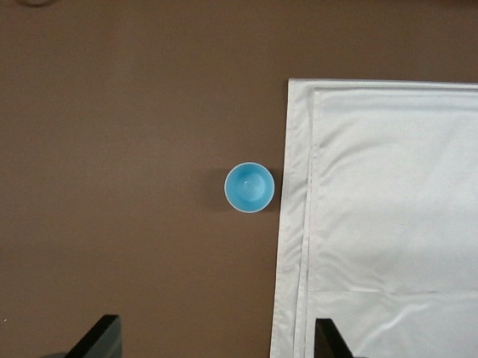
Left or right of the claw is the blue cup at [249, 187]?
Right
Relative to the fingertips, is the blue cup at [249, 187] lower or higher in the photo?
Higher
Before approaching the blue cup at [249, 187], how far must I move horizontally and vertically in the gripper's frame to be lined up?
26 millimeters right, then 62 millimeters up
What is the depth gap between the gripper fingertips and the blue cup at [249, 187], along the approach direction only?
About 424 millimeters
